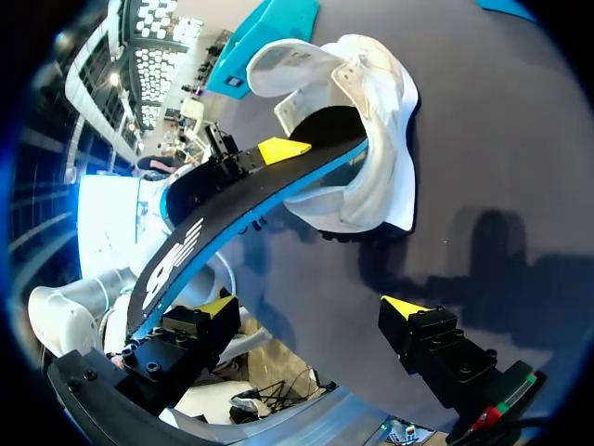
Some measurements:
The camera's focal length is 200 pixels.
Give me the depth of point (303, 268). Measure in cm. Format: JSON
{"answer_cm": 29.8}

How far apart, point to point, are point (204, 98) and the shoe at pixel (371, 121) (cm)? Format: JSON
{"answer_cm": 764.5}

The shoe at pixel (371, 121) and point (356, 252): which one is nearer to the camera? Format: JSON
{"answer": "shoe at pixel (371, 121)"}

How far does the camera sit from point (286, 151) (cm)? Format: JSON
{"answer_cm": 16.0}

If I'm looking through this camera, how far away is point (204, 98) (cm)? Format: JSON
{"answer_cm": 503.0}

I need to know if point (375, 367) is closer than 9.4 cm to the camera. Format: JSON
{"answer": false}

